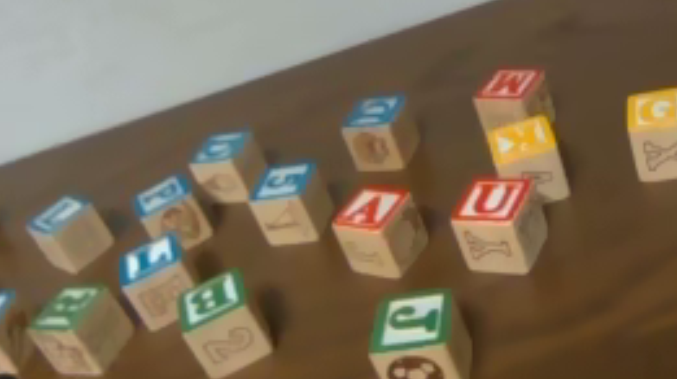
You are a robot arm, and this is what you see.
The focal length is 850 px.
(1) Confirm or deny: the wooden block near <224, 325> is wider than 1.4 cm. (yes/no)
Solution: Yes.
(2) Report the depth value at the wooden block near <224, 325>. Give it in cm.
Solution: Roughly 36.1 cm.
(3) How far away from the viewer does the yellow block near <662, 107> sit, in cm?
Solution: Roughly 38.8 cm.
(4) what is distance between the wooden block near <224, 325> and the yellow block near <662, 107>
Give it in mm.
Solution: Roughly 218 mm.
